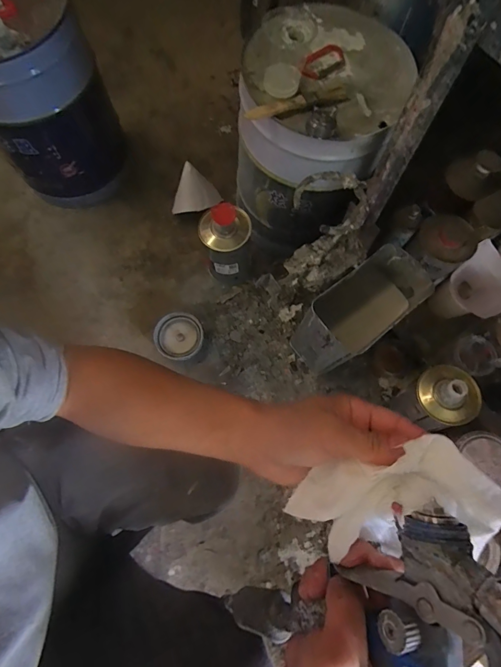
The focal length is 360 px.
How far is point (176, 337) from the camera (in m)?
0.735
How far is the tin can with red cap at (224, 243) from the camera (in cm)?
71.6
